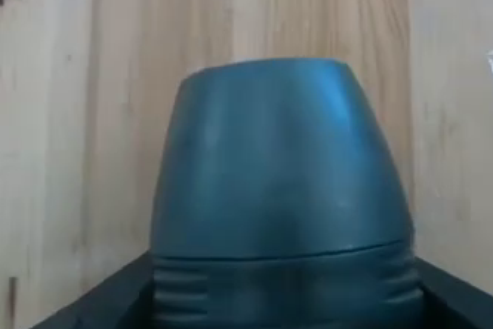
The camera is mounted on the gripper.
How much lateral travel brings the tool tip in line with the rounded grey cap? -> left: 0.3 cm
